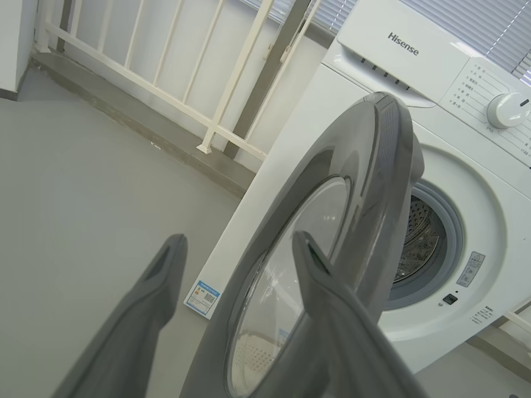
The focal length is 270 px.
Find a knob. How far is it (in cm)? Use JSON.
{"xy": [509, 106], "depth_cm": 37.8}
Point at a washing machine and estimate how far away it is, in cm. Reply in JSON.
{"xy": [502, 208], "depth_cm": 43.4}
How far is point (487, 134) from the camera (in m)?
0.403
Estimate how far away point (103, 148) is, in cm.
106.1
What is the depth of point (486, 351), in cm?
122.4
